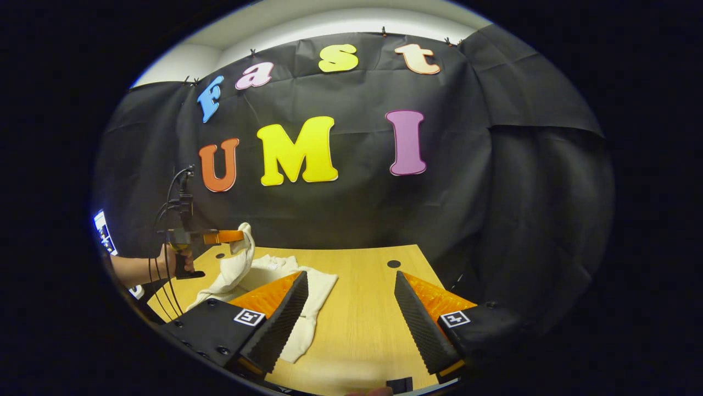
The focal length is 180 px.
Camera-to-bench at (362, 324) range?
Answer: 35.7 centimetres.
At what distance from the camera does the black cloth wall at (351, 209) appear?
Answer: 75.9 centimetres.
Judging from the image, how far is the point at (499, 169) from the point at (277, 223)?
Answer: 108.8 centimetres.
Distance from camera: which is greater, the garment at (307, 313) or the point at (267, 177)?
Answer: The point at (267, 177).
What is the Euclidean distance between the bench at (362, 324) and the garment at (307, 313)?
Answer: 15.3 centimetres.
